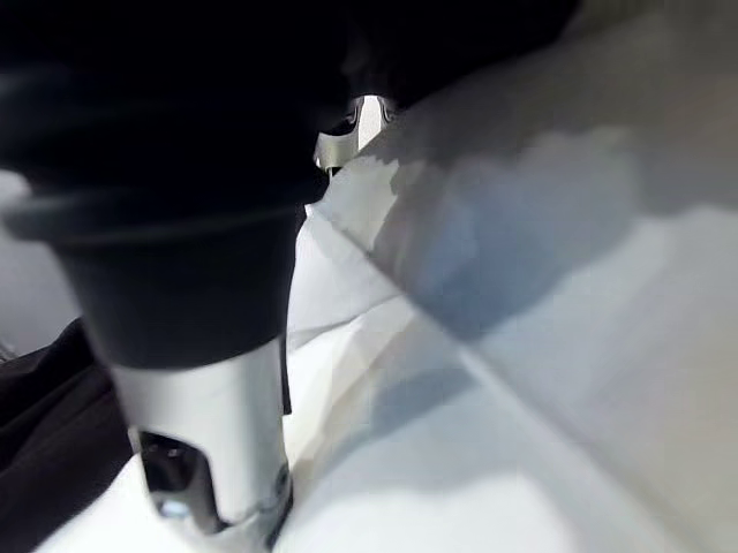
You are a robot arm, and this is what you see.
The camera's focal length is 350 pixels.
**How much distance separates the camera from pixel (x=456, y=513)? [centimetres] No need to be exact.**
12 centimetres.

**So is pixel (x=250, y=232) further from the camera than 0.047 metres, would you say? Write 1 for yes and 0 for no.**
1

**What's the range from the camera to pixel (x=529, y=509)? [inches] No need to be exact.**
4 inches.

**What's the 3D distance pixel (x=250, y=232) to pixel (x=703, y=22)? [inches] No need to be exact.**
8 inches.

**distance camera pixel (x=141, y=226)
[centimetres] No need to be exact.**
6 centimetres.

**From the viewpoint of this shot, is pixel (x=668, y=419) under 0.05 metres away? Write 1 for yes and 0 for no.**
0

